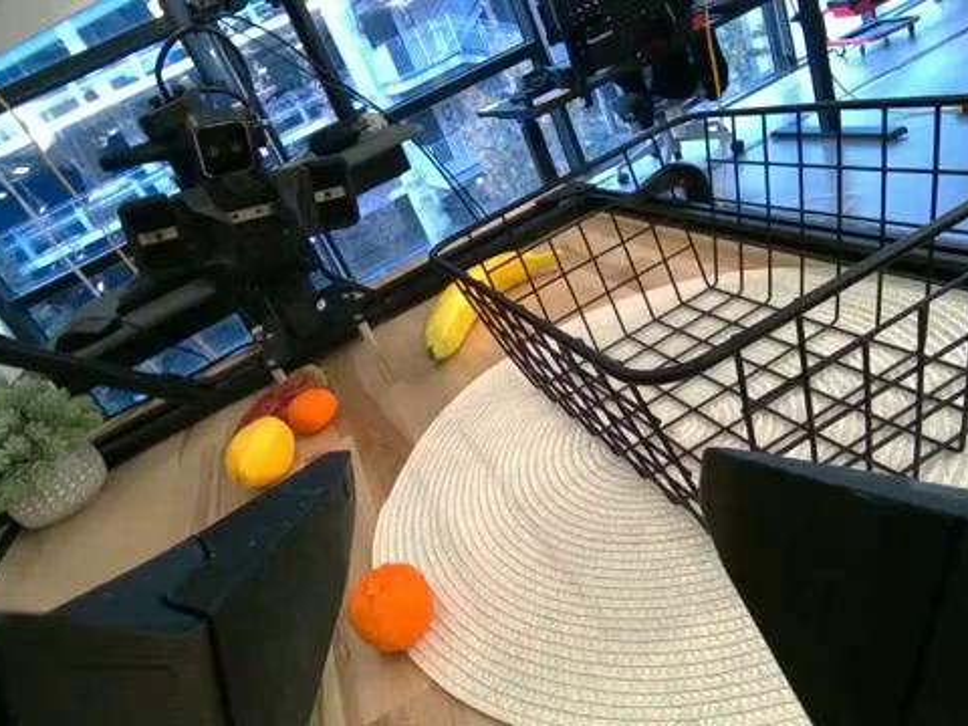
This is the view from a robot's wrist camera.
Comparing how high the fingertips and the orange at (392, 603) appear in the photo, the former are higher.
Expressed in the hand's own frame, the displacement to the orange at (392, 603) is 4.8 cm to the left, 16.2 cm down and 15.8 cm forward.
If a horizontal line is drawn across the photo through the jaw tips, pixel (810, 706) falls below it.
